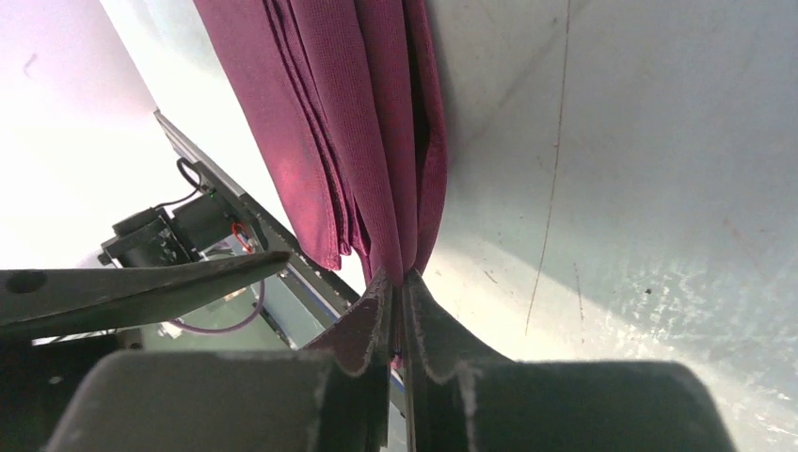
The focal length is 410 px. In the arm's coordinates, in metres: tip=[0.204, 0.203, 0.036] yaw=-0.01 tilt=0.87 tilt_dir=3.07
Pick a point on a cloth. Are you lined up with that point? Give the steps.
Cloth: at (327, 61)
Going straight down, the gripper lands at: (451, 235)
Error right in the image ≈ -0.030 m
Error up in the image ≈ 0.069 m
Image right, in the arm's axes = (cos(yaw), sin(yaw)) = (cos(-0.01), sin(-0.01)) = (1.000, -0.010)
Image up, in the arm's axes = (-sin(yaw), cos(yaw)) = (0.010, 1.000)
Move = error right × image right + error up × image up = -0.030 × (1.000, -0.010) + 0.069 × (0.010, 1.000) = (-0.029, 0.069) m
Target = tip + move = (0.204, 0.203) + (-0.029, 0.069) = (0.175, 0.272) m
Distance to move = √((-0.029)² + 0.069²) = 0.075 m
Lined up (within 0.02 m)? 0.075 ≥ 0.02, so no
